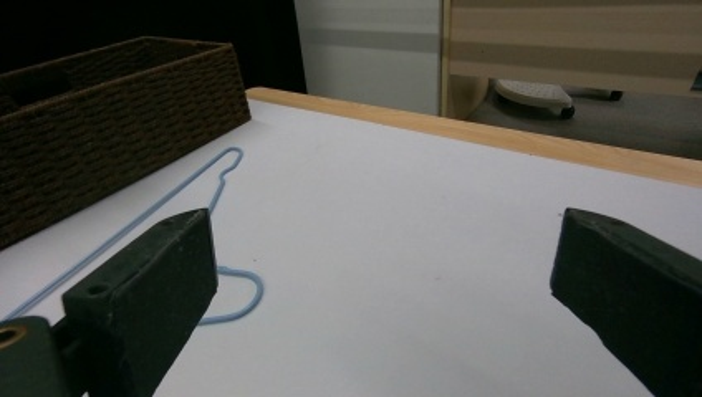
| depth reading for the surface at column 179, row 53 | 60.7 centimeters. |
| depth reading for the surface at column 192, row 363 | 25.2 centimeters. |
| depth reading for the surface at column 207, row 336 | 26.8 centimeters. |
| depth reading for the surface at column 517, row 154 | 41.7 centimeters. |
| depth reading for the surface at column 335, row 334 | 25.7 centimeters. |
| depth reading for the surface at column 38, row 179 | 38.8 centimeters. |
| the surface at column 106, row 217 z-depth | 41.1 centimeters. |
